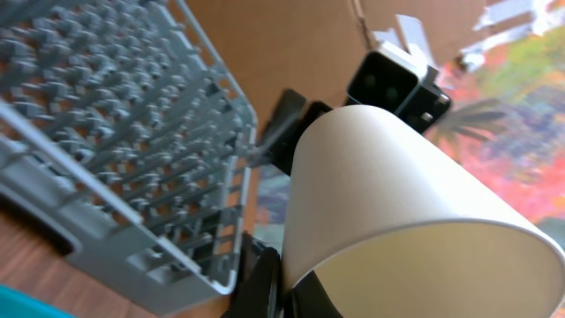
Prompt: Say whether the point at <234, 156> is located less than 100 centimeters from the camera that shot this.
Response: Yes

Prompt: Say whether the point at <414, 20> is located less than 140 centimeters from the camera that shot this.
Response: Yes

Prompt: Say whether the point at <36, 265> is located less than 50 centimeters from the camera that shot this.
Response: Yes

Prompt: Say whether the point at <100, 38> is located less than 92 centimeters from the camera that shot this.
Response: Yes

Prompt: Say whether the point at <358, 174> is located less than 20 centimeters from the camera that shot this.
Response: Yes

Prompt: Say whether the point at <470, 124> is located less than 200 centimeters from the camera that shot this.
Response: Yes

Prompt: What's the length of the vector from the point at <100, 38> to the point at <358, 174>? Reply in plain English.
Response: Roughly 51.7 centimeters in a straight line.

